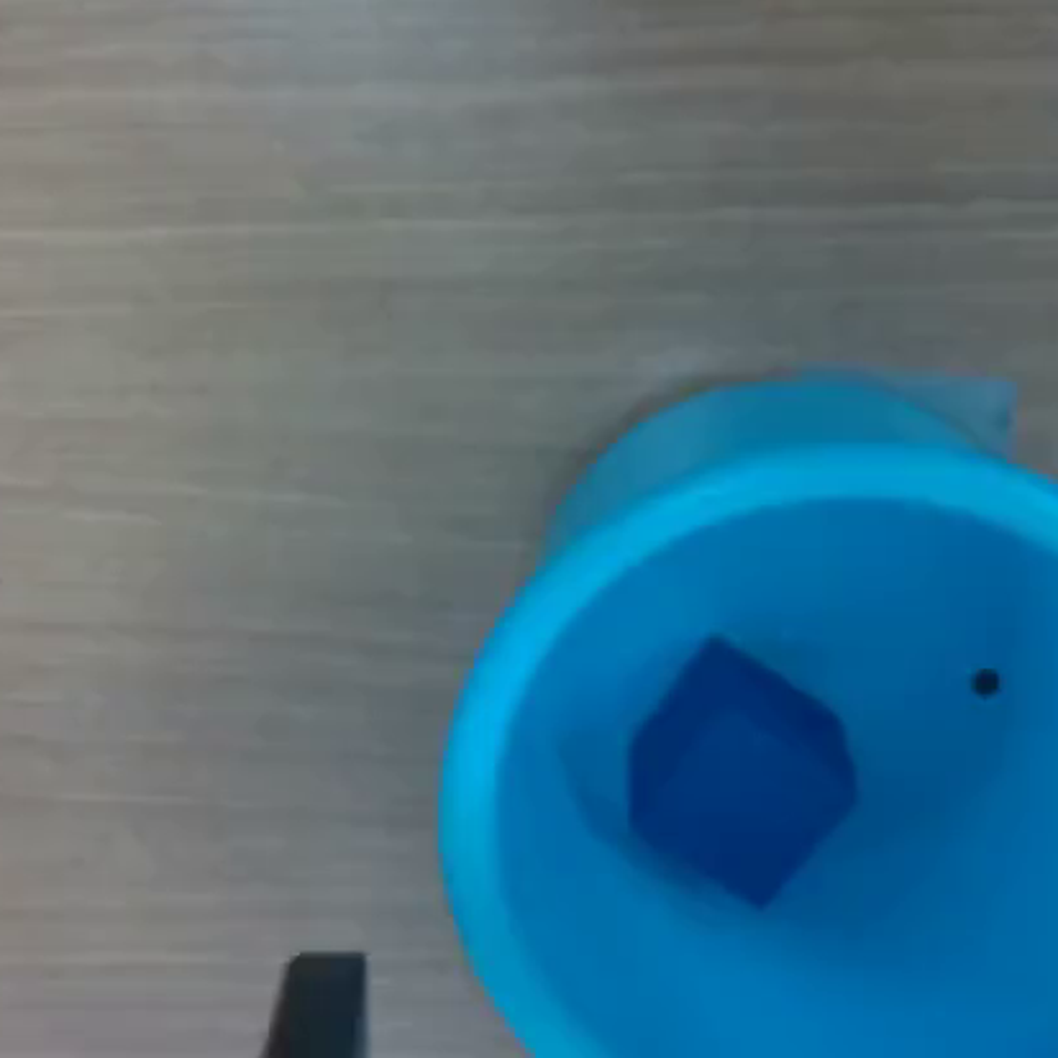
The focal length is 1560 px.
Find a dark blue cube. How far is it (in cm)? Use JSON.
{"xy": [741, 769], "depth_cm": 23.3}
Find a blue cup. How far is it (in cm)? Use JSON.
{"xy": [1033, 890], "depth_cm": 22.6}
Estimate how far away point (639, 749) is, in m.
0.25
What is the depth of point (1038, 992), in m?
0.21
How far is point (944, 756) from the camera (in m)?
0.26
